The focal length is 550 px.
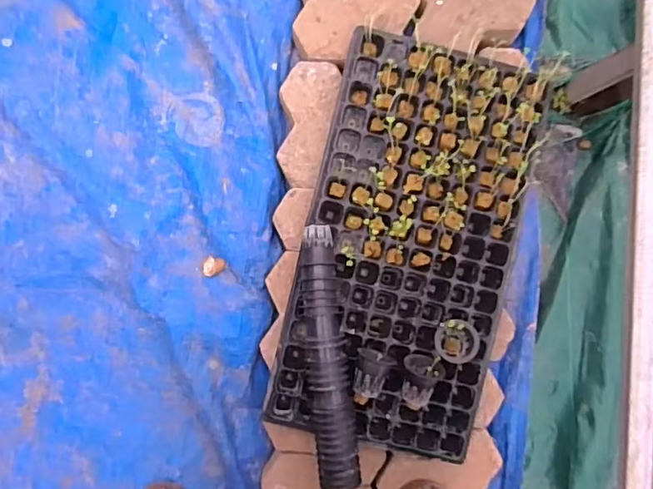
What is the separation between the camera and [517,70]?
0.741 metres

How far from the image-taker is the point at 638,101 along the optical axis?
59.5 centimetres

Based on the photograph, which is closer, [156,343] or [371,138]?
[371,138]

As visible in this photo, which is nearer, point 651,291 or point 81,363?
point 651,291

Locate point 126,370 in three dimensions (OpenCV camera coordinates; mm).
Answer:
(-296, 187, 819)

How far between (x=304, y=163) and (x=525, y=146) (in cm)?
30.3

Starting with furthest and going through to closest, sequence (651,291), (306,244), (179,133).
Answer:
1. (179,133)
2. (306,244)
3. (651,291)

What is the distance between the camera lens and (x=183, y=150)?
77.6 centimetres

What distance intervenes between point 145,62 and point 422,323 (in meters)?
0.535

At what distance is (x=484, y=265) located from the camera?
0.740 meters

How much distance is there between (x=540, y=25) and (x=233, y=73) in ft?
1.481

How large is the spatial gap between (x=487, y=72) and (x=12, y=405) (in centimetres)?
83.7

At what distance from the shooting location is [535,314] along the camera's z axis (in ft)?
2.690

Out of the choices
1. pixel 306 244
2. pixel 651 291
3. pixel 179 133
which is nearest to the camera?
pixel 651 291

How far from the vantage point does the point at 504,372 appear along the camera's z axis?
834 mm

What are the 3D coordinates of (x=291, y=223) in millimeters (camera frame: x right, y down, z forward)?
(-48, -30, 773)

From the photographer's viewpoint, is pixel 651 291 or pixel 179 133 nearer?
pixel 651 291

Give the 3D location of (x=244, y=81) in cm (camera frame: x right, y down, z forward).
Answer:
(-11.5, -22.8, 77.7)

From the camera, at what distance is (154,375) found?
827 mm

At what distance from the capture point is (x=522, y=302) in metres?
0.839

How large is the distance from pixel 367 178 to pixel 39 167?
0.460 m

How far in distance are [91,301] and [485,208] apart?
58.1 centimetres

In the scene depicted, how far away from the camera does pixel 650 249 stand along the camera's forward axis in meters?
0.593
